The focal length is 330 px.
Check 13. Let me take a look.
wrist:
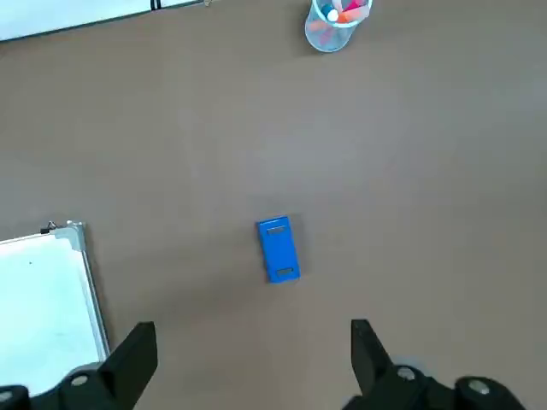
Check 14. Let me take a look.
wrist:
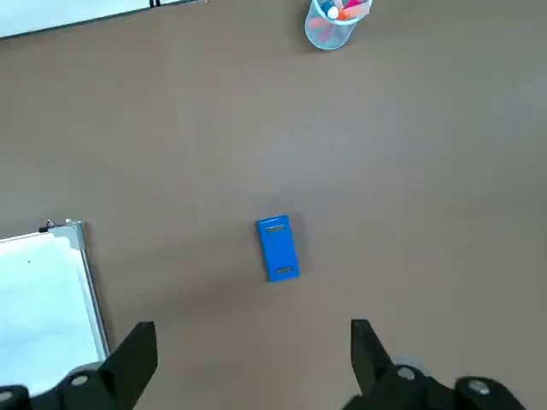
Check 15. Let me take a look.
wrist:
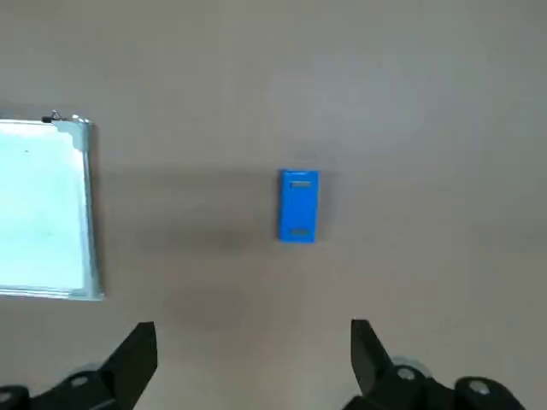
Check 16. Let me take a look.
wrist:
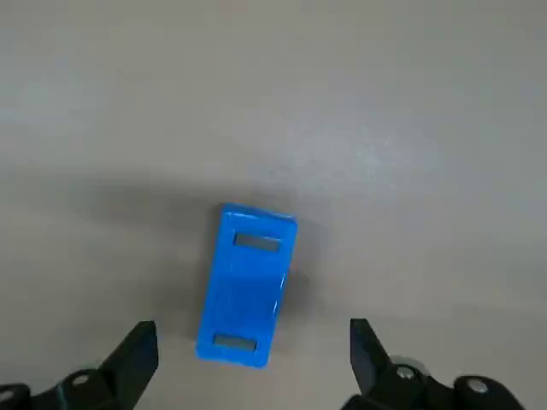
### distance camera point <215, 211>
roughly 25.0 centimetres

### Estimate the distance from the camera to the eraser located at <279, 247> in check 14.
roughly 55.6 centimetres

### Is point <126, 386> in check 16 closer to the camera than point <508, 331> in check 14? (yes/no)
yes

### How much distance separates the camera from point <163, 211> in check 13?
roughly 58.0 centimetres

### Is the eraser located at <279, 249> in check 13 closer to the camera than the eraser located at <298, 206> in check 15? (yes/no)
no

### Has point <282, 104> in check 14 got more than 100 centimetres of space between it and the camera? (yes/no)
no

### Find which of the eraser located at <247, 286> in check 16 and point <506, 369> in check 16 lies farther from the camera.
point <506, 369> in check 16

